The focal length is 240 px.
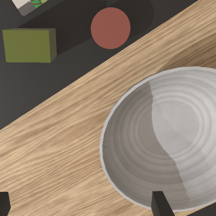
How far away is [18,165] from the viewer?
30.9cm

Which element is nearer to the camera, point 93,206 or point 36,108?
point 36,108

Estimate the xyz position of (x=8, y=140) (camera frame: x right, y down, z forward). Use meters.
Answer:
(-0.127, 0.041, 0.295)

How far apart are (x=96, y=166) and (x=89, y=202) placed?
6.2cm

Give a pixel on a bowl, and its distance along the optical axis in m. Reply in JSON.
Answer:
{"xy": [174, 138], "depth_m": 0.303}

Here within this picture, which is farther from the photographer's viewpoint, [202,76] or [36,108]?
[36,108]

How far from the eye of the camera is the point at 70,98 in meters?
0.280

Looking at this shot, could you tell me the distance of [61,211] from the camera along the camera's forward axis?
0.340 meters

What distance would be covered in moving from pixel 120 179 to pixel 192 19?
195 mm

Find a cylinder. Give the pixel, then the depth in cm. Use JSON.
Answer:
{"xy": [110, 28], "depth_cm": 23.5}

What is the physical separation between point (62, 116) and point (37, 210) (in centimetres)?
15.3

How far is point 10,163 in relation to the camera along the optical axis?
0.307 metres

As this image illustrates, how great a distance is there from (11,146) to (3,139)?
0.046 ft

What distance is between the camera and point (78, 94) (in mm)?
279

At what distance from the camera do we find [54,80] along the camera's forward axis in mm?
271

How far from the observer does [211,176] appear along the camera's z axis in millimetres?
298

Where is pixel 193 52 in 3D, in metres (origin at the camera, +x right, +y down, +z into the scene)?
(0.095, -0.062, 0.270)

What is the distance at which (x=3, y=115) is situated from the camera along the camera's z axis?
0.283 metres

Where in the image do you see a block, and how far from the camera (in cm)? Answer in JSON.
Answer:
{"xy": [29, 45], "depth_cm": 21.5}
